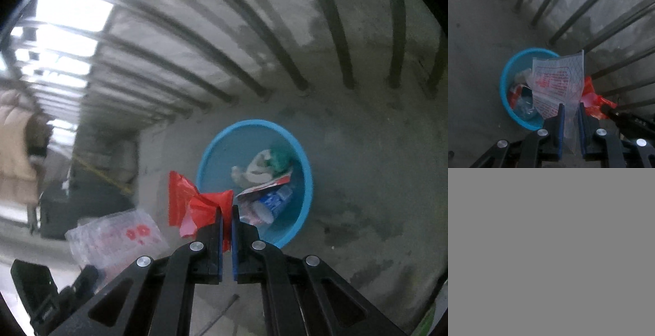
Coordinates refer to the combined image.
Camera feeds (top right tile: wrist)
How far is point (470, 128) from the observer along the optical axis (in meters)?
0.433

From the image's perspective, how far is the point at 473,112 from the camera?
0.451 metres

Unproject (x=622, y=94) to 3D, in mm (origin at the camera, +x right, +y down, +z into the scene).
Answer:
(504, 85, 834)

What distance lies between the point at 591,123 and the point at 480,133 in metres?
0.517

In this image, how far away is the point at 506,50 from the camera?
1.875 feet

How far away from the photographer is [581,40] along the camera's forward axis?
27.27 inches

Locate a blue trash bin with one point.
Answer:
(504, 82)

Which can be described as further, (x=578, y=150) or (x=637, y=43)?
(x=578, y=150)

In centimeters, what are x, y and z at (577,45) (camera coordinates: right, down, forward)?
(15.1, -23.1, 73.8)

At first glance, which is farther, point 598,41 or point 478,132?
point 598,41

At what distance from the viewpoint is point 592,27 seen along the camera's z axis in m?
0.584

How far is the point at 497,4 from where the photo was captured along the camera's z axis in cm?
59.1

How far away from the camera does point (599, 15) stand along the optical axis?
51.3 centimetres

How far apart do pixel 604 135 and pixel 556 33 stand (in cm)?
64.7

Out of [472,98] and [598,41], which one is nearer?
[472,98]

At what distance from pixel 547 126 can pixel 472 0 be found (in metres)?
0.796

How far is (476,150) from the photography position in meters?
0.422

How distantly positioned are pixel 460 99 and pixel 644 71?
92.1cm

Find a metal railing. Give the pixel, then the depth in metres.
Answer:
(590, 4), 0.429 metres
